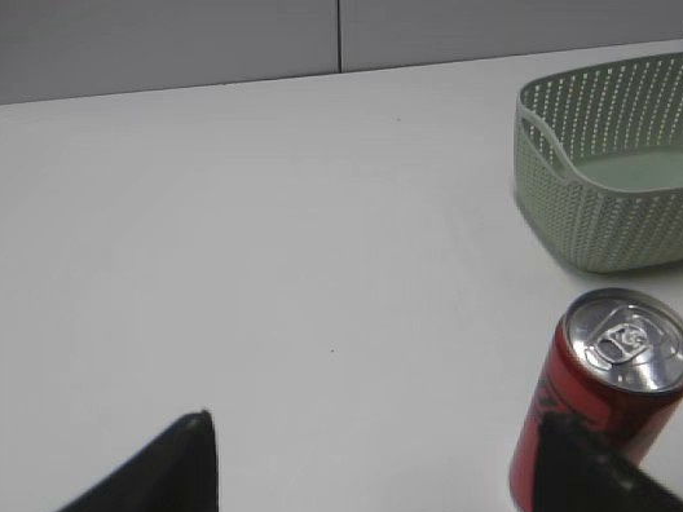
claw tip to the can seen at x=622, y=358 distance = 167 mm
